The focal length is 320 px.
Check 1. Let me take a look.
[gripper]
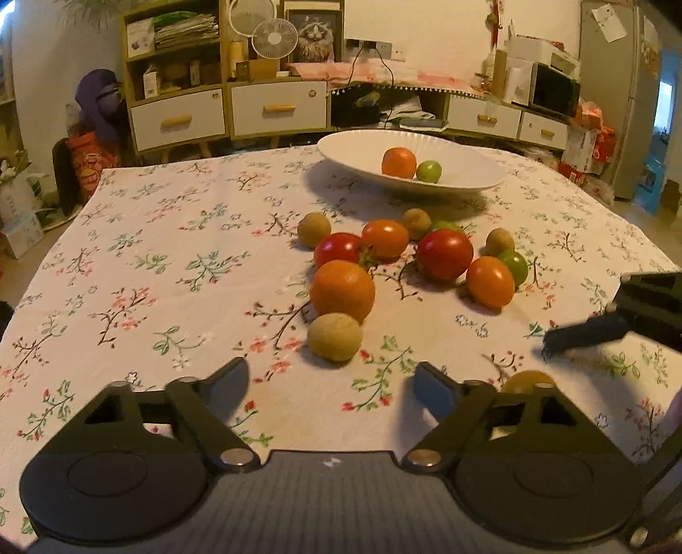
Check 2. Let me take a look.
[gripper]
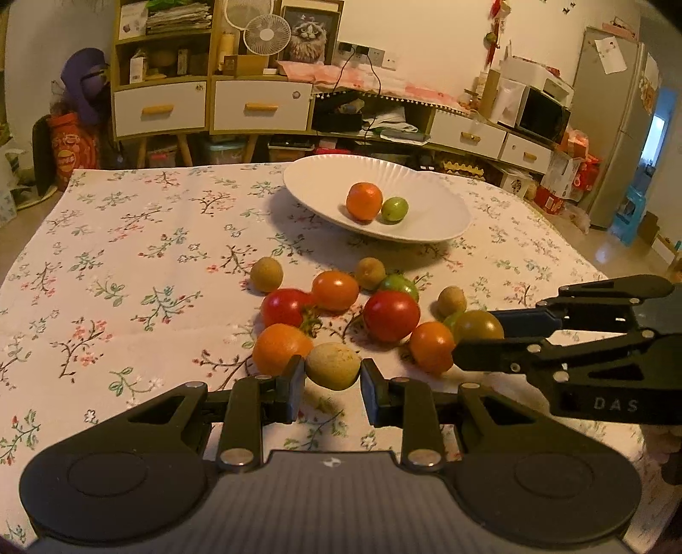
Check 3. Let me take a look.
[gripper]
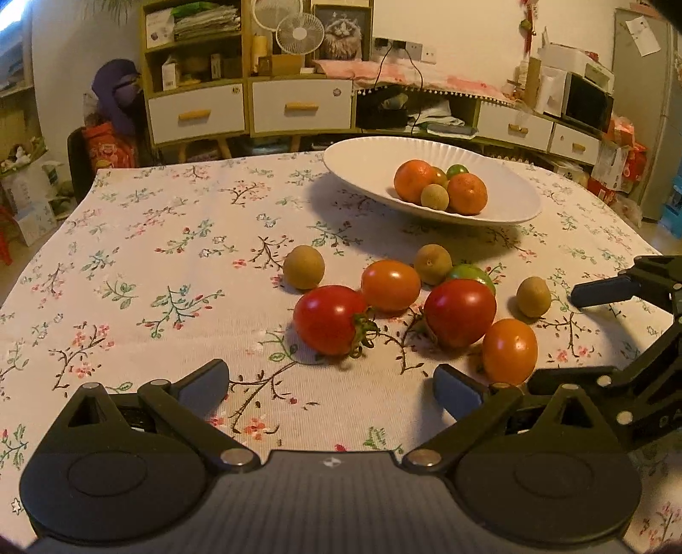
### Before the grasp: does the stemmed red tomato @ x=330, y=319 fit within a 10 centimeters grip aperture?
yes

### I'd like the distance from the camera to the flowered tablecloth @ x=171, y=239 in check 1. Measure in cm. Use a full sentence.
The distance between the lens and the flowered tablecloth @ x=171, y=239 in check 1 is 25.1 centimeters.

